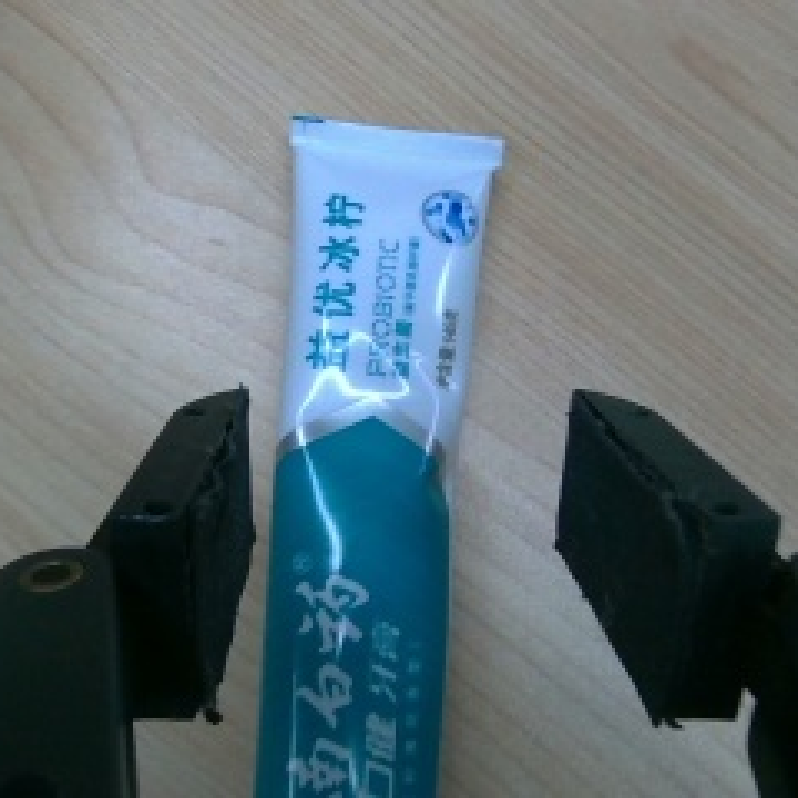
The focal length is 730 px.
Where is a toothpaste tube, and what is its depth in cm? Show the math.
Location: (390, 184)
Opposite edges: (281, 457), (447, 466)
Size in the image = √((447 - 281)² + (466 - 457)²) = 166 px
Real size ≈ 3.1 cm
Depth = focal length × real size / size in the image = 730 × 3.1 / 166 = 13.6 cm
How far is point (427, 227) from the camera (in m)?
0.146
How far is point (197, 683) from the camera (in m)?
0.073
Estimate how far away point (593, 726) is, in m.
0.143
